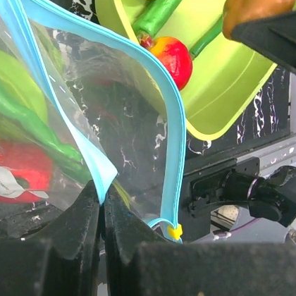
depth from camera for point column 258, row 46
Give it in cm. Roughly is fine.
33 centimeters.

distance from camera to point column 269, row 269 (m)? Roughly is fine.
0.03 meters.

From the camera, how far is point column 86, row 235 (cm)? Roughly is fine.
8 centimeters.

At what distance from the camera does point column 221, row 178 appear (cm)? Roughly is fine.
58 centimeters.

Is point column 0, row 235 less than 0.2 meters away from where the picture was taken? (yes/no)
No.

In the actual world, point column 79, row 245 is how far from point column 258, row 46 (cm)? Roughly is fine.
32 centimeters.

